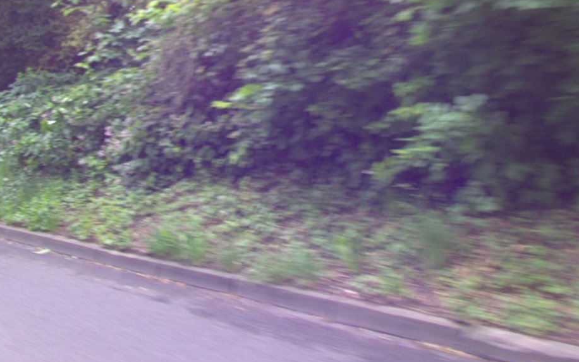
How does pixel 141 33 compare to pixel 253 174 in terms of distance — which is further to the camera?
pixel 141 33

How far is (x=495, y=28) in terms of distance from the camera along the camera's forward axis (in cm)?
522

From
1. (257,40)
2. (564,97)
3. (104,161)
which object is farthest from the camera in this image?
(104,161)

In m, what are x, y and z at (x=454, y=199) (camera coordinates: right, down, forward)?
(1.44, 0.14, 5.66)

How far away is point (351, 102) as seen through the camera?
6.30 metres

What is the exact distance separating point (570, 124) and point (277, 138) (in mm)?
2812

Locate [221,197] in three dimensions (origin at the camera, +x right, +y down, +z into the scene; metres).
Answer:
(-0.78, 0.18, 7.24)

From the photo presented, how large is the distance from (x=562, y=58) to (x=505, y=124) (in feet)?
2.16

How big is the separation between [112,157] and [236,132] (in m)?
2.88

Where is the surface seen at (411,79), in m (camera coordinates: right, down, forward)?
(1.11, -0.91, 5.77)

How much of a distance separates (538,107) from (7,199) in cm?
737

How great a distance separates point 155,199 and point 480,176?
3.91 m

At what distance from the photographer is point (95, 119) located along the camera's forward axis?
29.7ft

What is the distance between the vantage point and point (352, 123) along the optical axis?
6.03 m

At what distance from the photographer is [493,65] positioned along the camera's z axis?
5190mm

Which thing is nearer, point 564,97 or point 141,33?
point 564,97

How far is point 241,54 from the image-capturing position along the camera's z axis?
24.7 ft

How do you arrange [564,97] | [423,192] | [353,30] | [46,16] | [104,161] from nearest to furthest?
[564,97], [423,192], [353,30], [104,161], [46,16]

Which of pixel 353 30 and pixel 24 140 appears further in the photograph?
pixel 24 140

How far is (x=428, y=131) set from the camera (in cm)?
578

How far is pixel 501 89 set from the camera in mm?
5413

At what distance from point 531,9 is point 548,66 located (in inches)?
18.4

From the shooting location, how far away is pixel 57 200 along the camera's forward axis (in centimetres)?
782
